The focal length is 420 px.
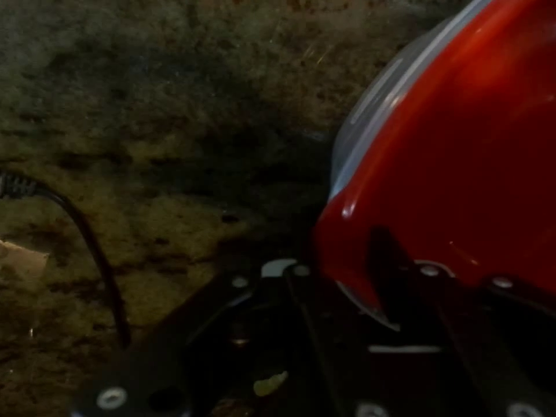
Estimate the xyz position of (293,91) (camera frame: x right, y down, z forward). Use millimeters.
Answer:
(8, -64, 233)

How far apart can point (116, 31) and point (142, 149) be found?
0.191 feet

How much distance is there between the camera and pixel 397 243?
151 millimetres

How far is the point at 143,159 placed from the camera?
22.8 cm

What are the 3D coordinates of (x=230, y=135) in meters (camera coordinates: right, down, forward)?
(-0.027, -0.040, 0.234)

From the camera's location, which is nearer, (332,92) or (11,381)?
(332,92)

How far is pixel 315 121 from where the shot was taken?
244 mm

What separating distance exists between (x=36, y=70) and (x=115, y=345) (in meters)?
0.174

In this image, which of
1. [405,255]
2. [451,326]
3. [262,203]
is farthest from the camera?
[262,203]

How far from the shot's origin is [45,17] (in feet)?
0.620

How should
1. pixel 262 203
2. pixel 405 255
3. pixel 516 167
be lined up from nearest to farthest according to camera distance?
1. pixel 405 255
2. pixel 516 167
3. pixel 262 203

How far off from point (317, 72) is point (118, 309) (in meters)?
0.184

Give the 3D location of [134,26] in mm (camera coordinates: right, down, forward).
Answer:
(-68, -86, 200)

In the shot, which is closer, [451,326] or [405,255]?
[451,326]

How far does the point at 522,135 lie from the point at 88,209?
0.710 ft

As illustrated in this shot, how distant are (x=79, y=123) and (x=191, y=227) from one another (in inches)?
3.29

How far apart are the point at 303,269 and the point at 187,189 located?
0.131 metres

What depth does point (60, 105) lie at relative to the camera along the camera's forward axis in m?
0.206

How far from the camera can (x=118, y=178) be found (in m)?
0.228

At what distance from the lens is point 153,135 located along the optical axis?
223 millimetres

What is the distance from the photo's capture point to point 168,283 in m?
0.265

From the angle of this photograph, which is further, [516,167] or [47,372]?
[47,372]

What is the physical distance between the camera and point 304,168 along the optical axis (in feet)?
0.835
